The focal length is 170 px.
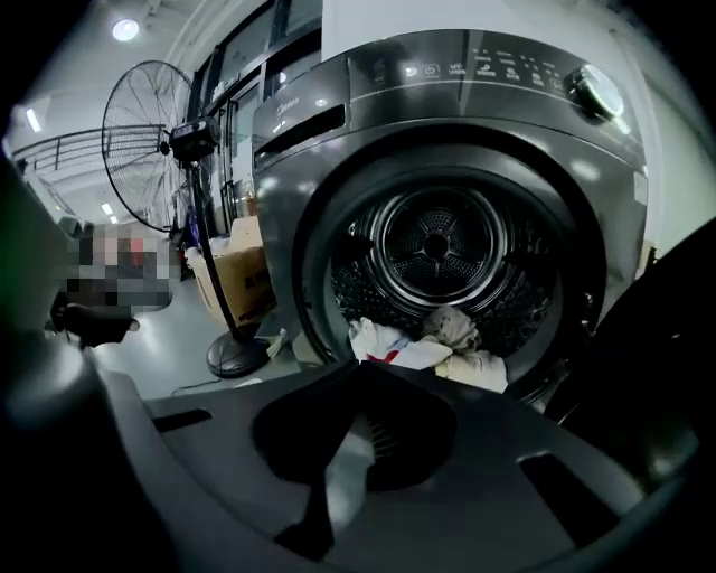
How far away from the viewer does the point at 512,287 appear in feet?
1.493

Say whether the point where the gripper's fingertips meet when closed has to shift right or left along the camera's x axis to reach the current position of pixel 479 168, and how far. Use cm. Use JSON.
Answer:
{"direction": "right", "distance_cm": 11.6}

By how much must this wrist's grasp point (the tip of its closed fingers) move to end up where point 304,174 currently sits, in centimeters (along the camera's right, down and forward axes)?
(-6.5, -18.4, 7.6)

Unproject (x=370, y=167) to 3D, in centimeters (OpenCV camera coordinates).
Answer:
(0.8, -11.8, 15.8)

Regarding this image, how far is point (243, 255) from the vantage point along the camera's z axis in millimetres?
931

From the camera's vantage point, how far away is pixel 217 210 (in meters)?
2.023

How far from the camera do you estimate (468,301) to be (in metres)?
0.576

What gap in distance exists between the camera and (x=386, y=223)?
0.631m

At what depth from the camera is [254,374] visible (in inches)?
25.79

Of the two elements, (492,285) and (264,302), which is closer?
(492,285)

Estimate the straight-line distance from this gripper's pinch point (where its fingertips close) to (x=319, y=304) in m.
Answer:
0.189

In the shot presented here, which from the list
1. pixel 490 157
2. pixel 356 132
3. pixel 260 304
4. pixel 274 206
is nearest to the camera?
pixel 490 157

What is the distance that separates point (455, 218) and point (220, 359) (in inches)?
47.77

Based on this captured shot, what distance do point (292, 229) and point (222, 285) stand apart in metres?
0.938

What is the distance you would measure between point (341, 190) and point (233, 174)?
252.1 cm

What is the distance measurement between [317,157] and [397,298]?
23.74 inches

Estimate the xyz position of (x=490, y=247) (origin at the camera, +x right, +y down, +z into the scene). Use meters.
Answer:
(0.446, -0.112, 0.506)

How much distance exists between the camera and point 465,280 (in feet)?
1.907

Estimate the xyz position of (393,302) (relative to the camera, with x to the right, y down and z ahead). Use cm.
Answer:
(12.4, 9.3, 68.3)

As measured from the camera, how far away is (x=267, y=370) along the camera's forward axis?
2.245ft

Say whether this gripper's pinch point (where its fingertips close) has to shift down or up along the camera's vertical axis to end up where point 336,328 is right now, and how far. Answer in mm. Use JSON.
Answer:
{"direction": "down", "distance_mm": 43}

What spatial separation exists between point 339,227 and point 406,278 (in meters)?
0.521

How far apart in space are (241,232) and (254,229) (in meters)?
0.187

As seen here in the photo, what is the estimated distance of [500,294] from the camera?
1.607 ft

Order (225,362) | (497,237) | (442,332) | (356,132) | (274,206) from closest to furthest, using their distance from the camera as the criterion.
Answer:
(356,132) < (274,206) < (442,332) < (497,237) < (225,362)

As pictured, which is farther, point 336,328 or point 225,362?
point 225,362

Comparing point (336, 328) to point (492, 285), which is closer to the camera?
point (336, 328)
